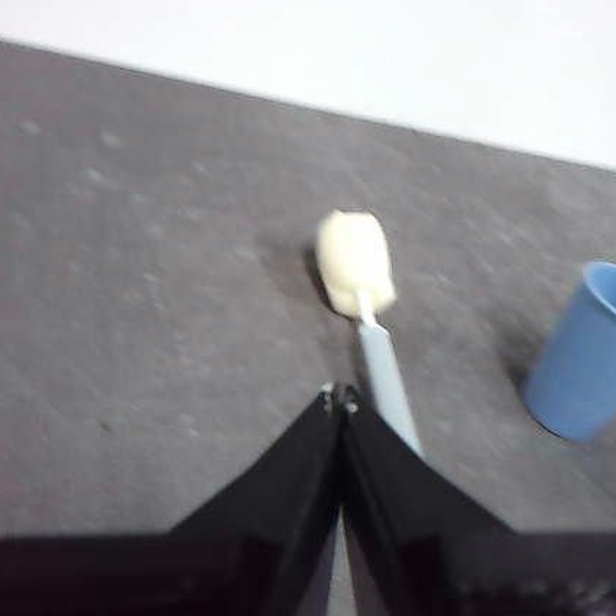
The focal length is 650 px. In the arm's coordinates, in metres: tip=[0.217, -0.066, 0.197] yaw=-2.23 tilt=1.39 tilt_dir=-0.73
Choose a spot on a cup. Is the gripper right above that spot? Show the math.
Cup: pixel (610, 347)
Spot straight below the gripper: below the picture
Error right in the picture: about 0.216 m
Error up in the picture: about 0.241 m
Picture right, in the arm's axes = (cos(yaw), sin(yaw)) = (cos(-2.23), sin(-2.23)) = (-0.612, -0.790)
Picture up, in the arm's axes = (-sin(yaw), cos(yaw)) = (0.790, -0.612)
Move = error right * picture right + error up * picture up = 0.216 * (-0.612, -0.790) + 0.241 * (0.790, -0.612) = (0.058, -0.318) m
Target = tip + move = (0.217, -0.066) + (0.058, -0.318) = (0.275, -0.384) m
Length of the move = sqrt(0.058^2 + (-0.318)^2) = 0.323 m
Lined up (within 0.02 m)? 0.323 >= 0.02, so no
